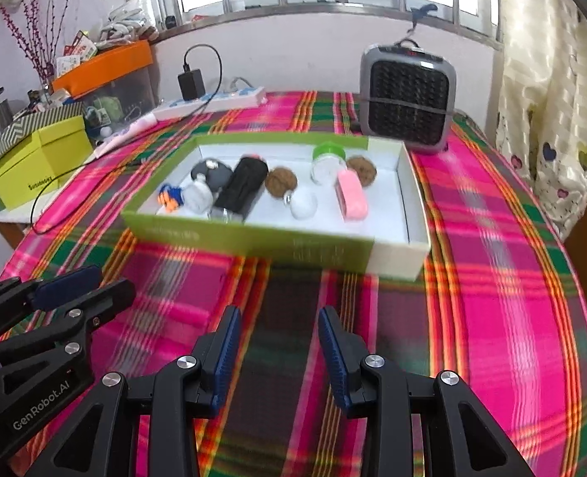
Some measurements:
Prompt: Tell me the distance between the camera and pixel (286, 331). Round it. Spell it out.
Response: fifteen centimetres

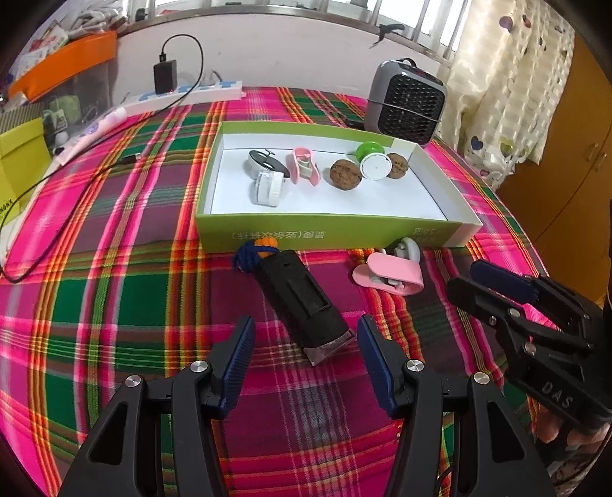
Prompt: Tell me the distance between the camera and pixel (270, 434). Round it. Spell it out.
Response: ten centimetres

